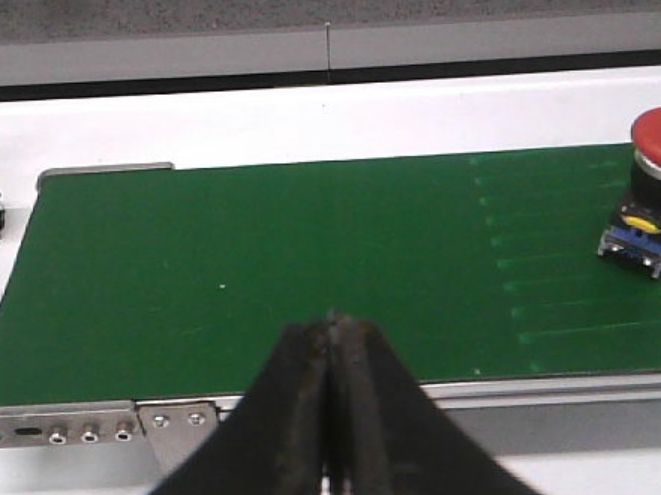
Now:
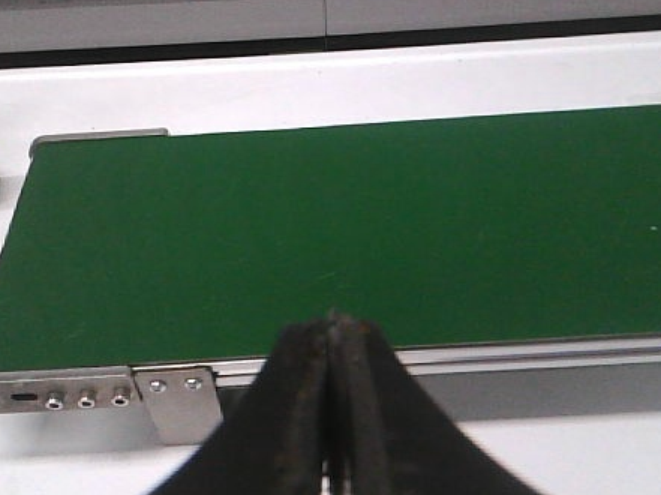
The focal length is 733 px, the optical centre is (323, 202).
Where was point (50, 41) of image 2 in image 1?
[58, 74]
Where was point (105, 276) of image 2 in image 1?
[110, 310]
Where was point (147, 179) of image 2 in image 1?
[152, 212]
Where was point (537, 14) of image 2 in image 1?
[538, 49]
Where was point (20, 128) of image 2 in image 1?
[26, 160]
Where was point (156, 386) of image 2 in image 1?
[160, 421]
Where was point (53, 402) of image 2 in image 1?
[56, 437]
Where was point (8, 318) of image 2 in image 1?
[12, 352]
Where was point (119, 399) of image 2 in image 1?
[122, 434]
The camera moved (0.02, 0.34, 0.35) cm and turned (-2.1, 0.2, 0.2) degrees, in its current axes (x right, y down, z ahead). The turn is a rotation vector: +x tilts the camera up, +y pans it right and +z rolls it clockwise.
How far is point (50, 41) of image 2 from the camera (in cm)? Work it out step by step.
Same point in image 1: (58, 74)
Lens distortion: small
Corrected for the turn = (58, 74) rotated by (2.1, -0.2, -0.2) degrees = (53, 47)
Disparity in y = 47 - 41 = 6 px, too small to triangulate
Depth by eye: about 57.7 cm
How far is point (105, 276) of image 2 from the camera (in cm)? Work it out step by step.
Same point in image 1: (110, 310)
Lens distortion: small
Corrected for the turn = (110, 310) rotated by (2.1, -0.2, -0.2) degrees = (109, 284)
Disparity in y = 284 - 276 = 8 px, too small to triangulate
Depth by eye: about 35.5 cm
